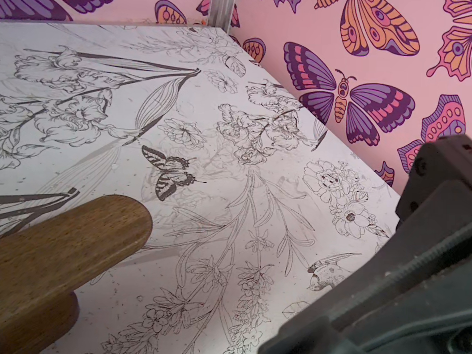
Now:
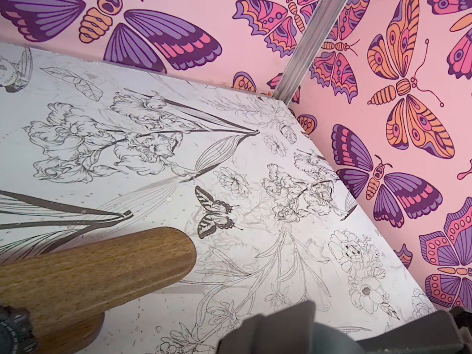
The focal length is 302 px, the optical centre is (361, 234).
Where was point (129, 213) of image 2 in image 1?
[74, 190]
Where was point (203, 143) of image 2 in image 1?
[137, 96]
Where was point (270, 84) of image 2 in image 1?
[200, 9]
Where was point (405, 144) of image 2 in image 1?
[365, 49]
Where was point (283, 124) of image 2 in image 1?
[227, 55]
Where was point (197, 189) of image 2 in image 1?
[144, 149]
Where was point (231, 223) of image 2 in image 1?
[191, 178]
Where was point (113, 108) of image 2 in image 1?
[19, 75]
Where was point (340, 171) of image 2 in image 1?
[302, 97]
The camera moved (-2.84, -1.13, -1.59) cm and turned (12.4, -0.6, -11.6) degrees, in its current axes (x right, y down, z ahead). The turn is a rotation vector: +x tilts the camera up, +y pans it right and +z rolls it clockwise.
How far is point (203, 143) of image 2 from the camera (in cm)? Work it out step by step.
Match in image 1: (137, 96)
Lens distortion: small, but non-square pixels can throw off triangulation
Depth ≈ 51.3 cm
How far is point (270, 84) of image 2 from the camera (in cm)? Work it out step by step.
Match in image 1: (200, 9)
Lens distortion: small, but non-square pixels can throw off triangulation
Depth ≈ 78.3 cm
